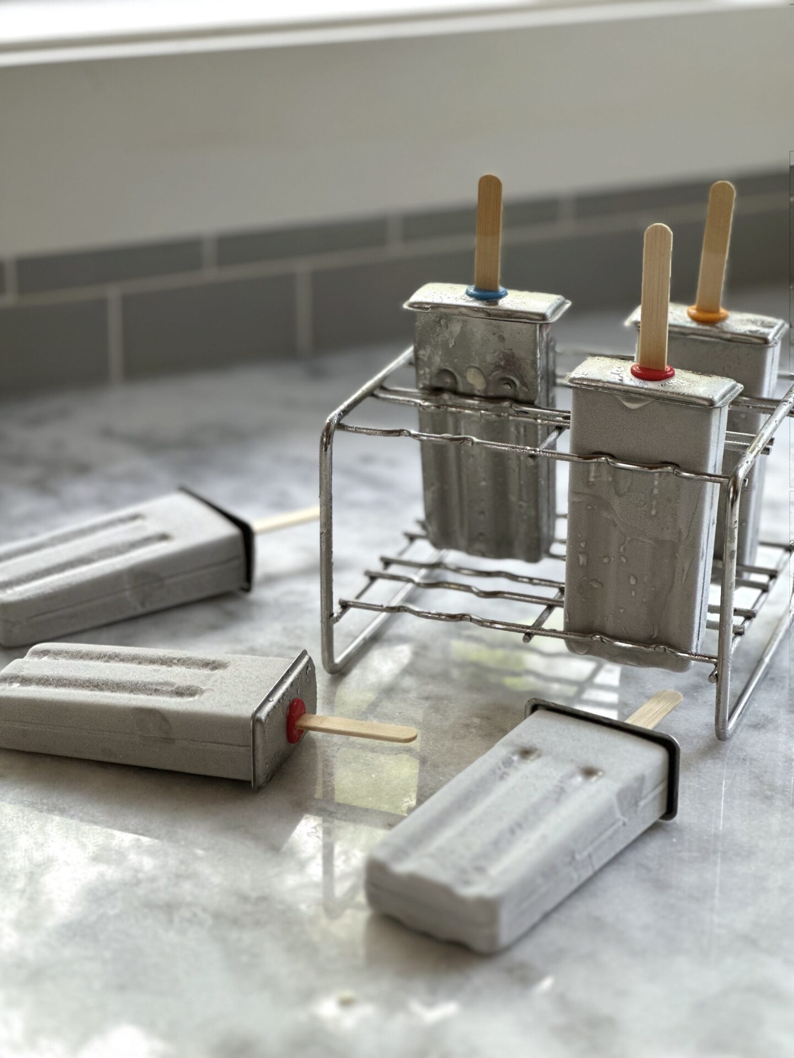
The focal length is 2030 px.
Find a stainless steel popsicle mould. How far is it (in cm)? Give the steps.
Position in the image: (643, 511)
Edge pixels: (634, 663), (649, 382)
Size in pixels = sqrt((649 - 634)^2 + (663 - 382)^2) = 281 px
Physical size ≈ 11.4 cm
Depth = focal length * physical size / size in pixels = 2030 * 11.4 / 281 = 82.4 cm
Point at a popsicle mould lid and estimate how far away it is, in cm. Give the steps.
Position in the image: (656, 390)
Edge pixels: (572, 371), (737, 395)
Size in pixels = sqrt((737 - 572)^2 + (395 - 371)^2) = 167 px
Physical size ≈ 6.6 cm
Depth = focal length * physical size / size in pixels = 2030 * 6.6 / 167 = 80.2 cm
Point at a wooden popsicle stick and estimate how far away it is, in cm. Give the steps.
Position in the image: (654, 297)
Edge pixels: (651, 370), (659, 225)
Size in pixels = sqrt((659 - 651)^2 + (370 - 225)^2) = 145 px
Physical size ≈ 5.7 cm
Depth = focal length * physical size / size in pixels = 2030 * 5.7 / 145 = 79.8 cm
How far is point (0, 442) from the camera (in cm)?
116.4
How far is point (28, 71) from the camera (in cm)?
110.7
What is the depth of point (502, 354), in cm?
86.0
